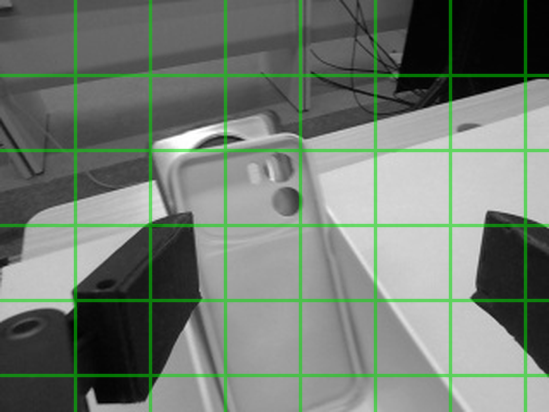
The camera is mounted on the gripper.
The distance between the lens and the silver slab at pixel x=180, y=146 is 21 cm.
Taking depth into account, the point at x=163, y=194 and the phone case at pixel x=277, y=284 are 8 cm apart.
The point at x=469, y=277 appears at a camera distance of 30 cm.
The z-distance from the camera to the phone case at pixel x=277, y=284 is 23 cm.
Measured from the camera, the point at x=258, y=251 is 23 cm away.
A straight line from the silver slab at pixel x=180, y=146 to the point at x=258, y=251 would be 8 cm long.
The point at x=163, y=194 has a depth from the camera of 21 cm.
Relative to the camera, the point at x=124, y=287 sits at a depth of 7 cm.
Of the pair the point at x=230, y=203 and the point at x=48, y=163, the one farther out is the point at x=48, y=163.
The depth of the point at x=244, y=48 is 157 cm.
